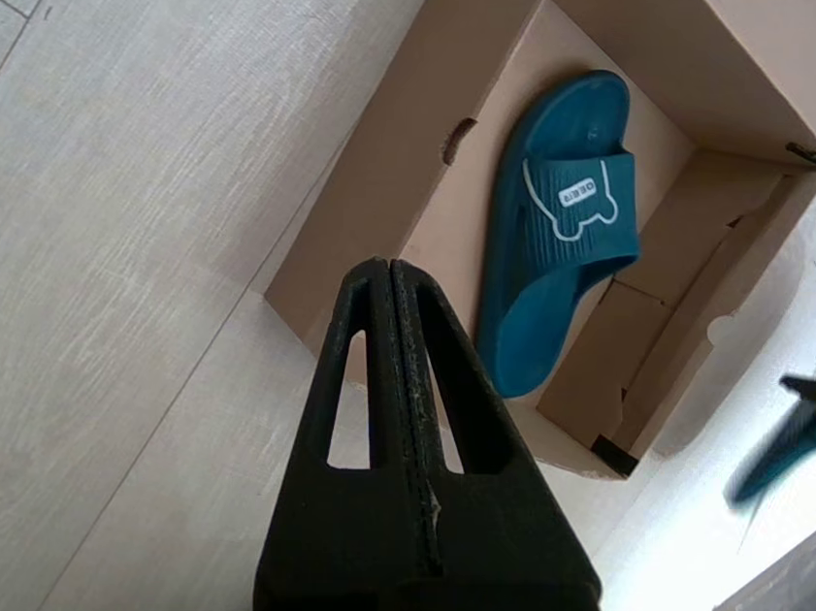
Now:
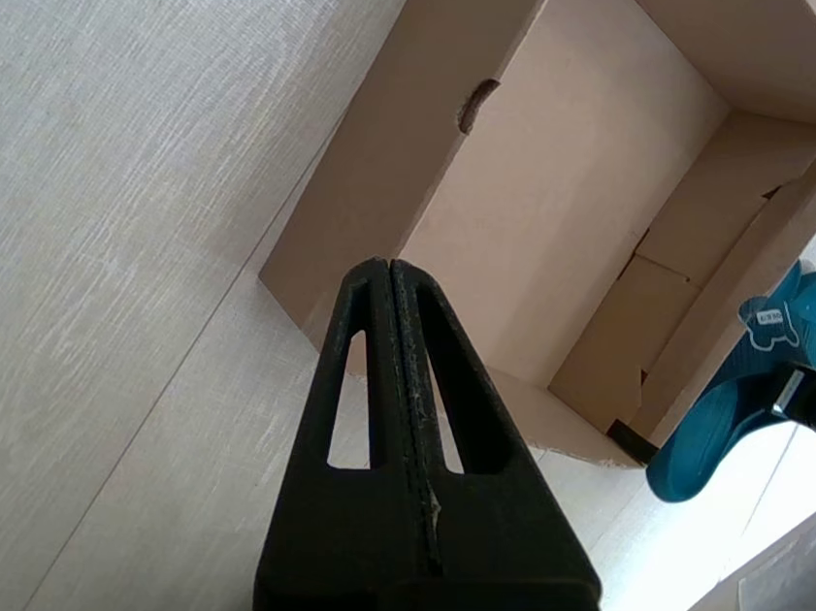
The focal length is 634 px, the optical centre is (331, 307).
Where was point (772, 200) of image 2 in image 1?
[735, 228]
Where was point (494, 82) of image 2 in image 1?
[472, 121]
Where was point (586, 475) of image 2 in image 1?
[573, 487]
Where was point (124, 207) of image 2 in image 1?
[143, 228]
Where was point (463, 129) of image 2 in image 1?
[446, 161]
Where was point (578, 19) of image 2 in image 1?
[552, 64]
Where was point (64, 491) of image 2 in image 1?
[79, 495]
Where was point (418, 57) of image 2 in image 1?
[407, 96]
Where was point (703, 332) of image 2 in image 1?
[678, 348]
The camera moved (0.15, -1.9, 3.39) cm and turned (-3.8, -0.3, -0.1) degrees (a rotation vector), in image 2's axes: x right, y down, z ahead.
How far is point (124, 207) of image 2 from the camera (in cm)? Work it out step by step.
Match in image 1: (143, 228)
Lens distortion: small
Without the rotation = (143, 228) rotated by (3.8, 0.3, 0.1) degrees = (145, 185)
Shift in y = 185 - 207 = -22 px
Pixels from centre = 185 - 307 = -122 px
Depth = (focal length * move down - pixels from centre * move ahead) / shift = (634 * (-1.9) - (-122) * 3.39) / (-22) = (-1204.6 - (-413.58)) / (-22) = -791.02 / (-22) = 36.0 cm
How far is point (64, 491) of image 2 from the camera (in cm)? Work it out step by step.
Match in image 1: (79, 495)
Lens distortion: small
Without the rotation = (79, 495) rotated by (3.8, 0.3, 0.1) degrees = (87, 449)
Shift in y = 449 - 491 = -42 px
Pixels from centre = 449 - 307 = 142 px
Depth = (focal length * move down - pixels from centre * move ahead) / shift = (634 * (-1.9) - 142 * 3.39) / (-42) = (-1204.6 - 481.38) / (-42) = -1685.98 / (-42) = 40.1 cm
